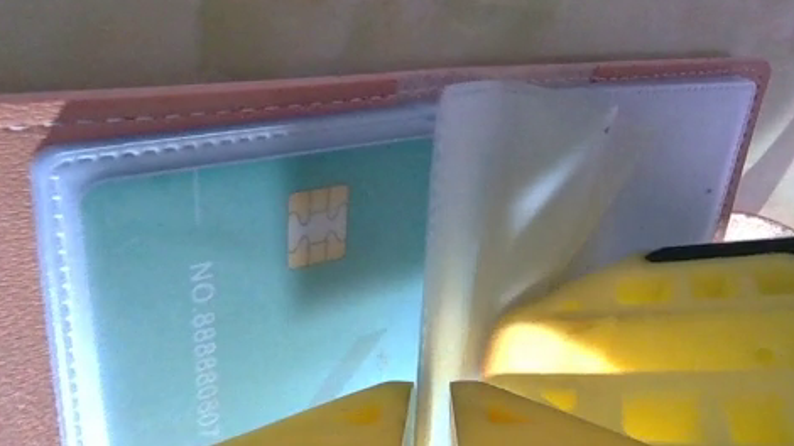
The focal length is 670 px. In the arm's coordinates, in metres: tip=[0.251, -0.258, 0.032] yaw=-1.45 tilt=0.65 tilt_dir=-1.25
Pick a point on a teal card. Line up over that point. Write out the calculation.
Teal card: pixel (239, 267)
Spot straight below the gripper: (375, 321)
Offset right in the picture ≈ -0.021 m
Offset up in the picture ≈ 0.018 m
Picture right, in the arm's axes = (cos(yaw), sin(yaw)) = (cos(-1.45), sin(-1.45)) = (0.121, -0.993)
Picture up, in the arm's axes = (-sin(yaw), cos(yaw)) = (0.993, 0.121)
Move = offset right · picture right + offset up · picture up = -0.021 · (0.121, -0.993) + 0.018 · (0.993, 0.121) = (0.015, 0.023) m
Target = tip + move = (0.251, -0.258) + (0.015, 0.023) = (0.266, -0.235) m
Length of the move = √(0.015² + 0.023²) = 0.027 m
Lined up to begin with (within 0.02 m)? 0.027 ≥ 0.02, so no
